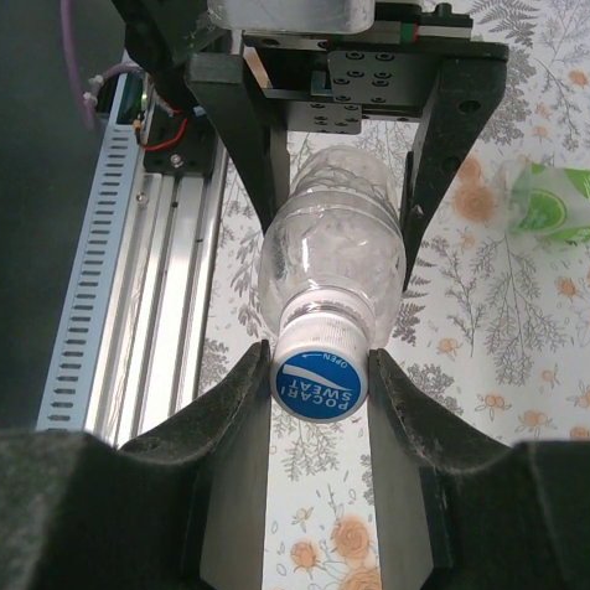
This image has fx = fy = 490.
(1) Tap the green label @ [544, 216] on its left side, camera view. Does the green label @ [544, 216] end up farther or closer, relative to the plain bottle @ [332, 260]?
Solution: Farther
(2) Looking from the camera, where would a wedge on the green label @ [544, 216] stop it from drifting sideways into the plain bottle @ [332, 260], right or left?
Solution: Left
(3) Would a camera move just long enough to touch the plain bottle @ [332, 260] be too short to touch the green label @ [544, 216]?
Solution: Yes
